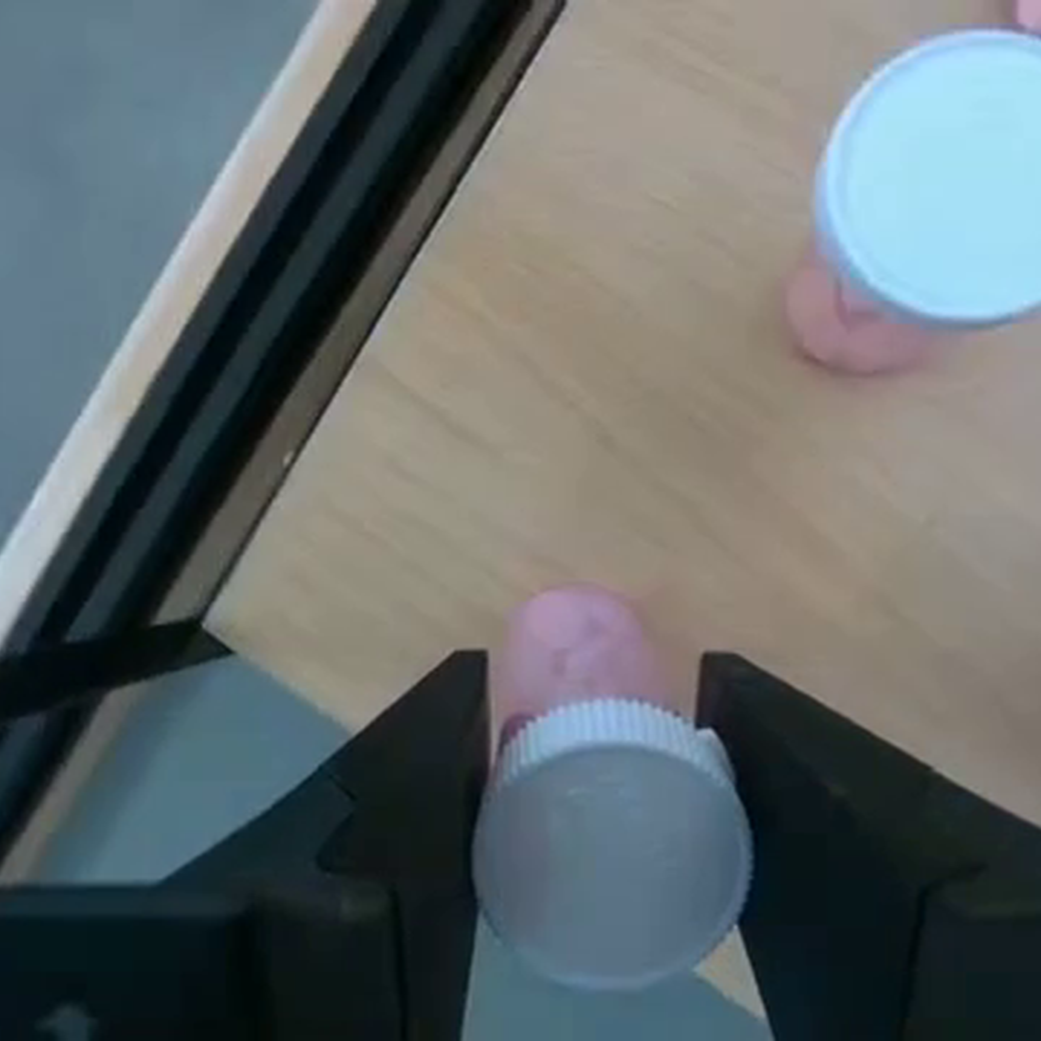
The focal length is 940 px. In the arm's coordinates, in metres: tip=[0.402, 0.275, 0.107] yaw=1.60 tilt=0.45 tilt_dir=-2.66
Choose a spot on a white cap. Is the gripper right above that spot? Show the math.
White cap: pixel (614, 842)
Where the gripper would land: (597, 692)
Gap right in the image: about 0.005 m
Gap up in the image: about -0.010 m
Image right, in the arm's axes = (cos(yaw), sin(yaw)) = (cos(1.60), sin(1.60)) = (-0.029, 1.000)
Image up, in the arm's axes = (-sin(yaw), cos(yaw)) = (-1.000, -0.029)
Move = gap right * image right + gap up * image up = 0.005 * (-0.029, 1.000) + (-0.010) * (-1.000, -0.029) = (0.010, 0.005) m
New position = tip + move = (0.402, 0.275) + (0.010, 0.005) = (0.412, 0.280) m
Length of the move = sqrt(0.010^2 + 0.005^2) = 0.011 m
Lined up (within 0.02 m)? 0.011 < 0.02, so yes
